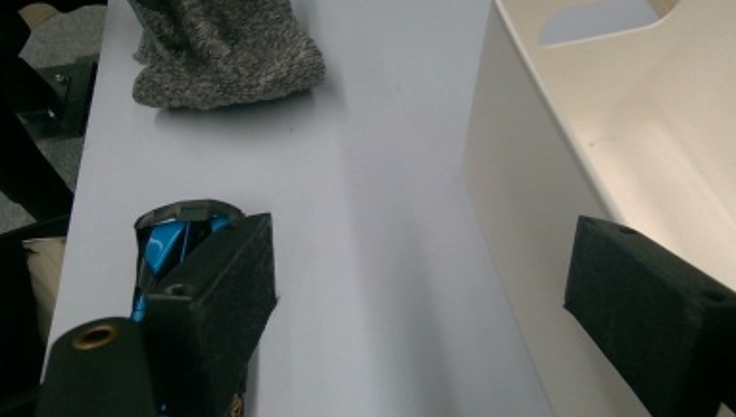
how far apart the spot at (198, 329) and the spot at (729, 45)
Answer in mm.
327 millimeters.
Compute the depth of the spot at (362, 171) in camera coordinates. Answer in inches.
12.0 inches.
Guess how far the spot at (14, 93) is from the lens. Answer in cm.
116.6 centimeters.
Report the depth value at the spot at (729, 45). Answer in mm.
245 millimeters.
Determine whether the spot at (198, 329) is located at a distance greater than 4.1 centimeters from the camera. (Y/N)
Y.
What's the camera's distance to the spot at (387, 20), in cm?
38.4 centimeters.
